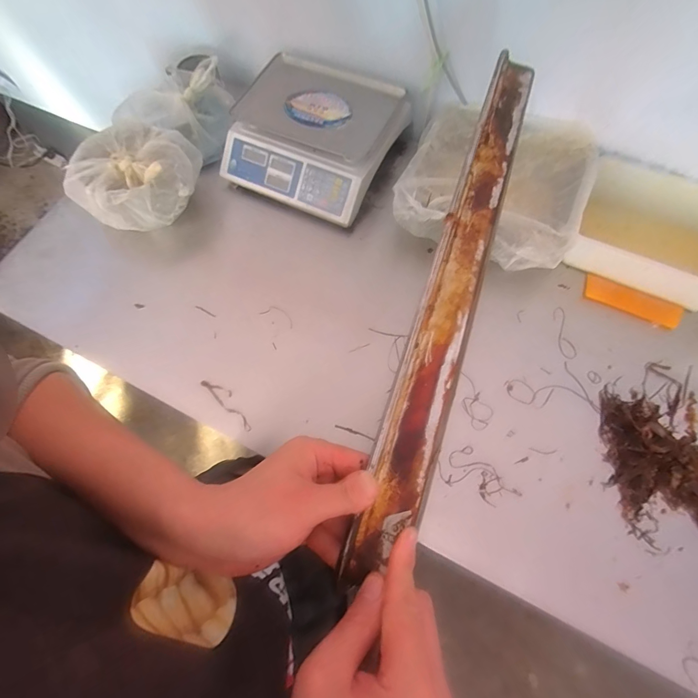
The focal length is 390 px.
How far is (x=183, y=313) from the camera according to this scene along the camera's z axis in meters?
0.81

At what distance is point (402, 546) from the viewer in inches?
10.13

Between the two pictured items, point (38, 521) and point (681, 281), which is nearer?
point (38, 521)

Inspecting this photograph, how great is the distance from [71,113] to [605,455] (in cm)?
247.8

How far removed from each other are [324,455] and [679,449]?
0.68m

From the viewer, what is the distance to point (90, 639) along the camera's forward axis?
0.19m

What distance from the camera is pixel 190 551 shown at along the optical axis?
252 mm

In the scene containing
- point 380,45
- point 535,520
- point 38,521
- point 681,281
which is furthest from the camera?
point 380,45

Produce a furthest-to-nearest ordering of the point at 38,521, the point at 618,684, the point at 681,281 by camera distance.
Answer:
the point at 618,684 > the point at 681,281 > the point at 38,521

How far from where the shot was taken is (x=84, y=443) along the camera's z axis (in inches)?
11.79

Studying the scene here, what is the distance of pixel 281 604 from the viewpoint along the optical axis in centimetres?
30.8

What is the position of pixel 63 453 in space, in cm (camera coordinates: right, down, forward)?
(-21.5, 7.9, 29.2)

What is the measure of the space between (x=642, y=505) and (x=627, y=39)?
31.65 inches

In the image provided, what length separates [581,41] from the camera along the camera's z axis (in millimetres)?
713

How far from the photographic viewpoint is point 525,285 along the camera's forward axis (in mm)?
792

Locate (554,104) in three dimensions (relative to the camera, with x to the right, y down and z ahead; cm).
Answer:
(41.4, -49.1, 78.0)

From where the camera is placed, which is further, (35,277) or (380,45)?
(380,45)

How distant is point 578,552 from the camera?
61.4 cm

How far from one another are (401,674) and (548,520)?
52.9cm

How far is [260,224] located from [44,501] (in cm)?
75.4

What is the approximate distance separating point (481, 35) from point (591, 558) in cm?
94.9

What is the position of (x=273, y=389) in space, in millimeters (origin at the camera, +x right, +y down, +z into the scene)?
(-144, 76, 739)

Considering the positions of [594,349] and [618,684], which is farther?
[618,684]
